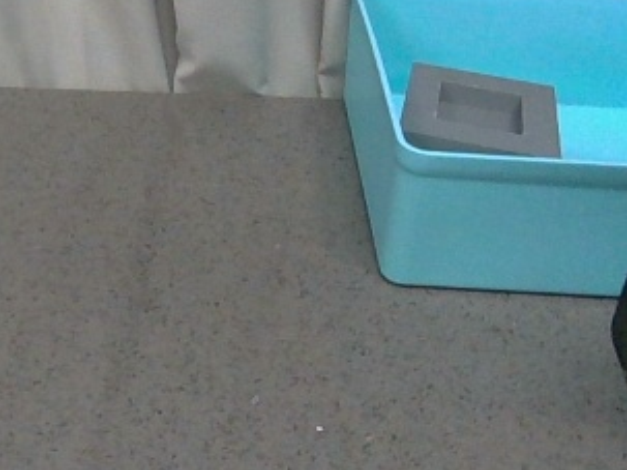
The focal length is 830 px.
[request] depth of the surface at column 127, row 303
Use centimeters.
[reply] Around 46.8cm.
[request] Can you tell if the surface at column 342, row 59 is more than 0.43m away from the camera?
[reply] Yes
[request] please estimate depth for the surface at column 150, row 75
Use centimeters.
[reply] It's about 63.8cm away.
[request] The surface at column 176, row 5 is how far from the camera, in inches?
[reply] Maybe 23.2in.
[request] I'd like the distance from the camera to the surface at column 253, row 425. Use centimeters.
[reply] Its depth is about 41.7cm.
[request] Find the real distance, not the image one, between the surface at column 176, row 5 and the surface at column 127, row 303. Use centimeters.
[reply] Around 24.2cm.
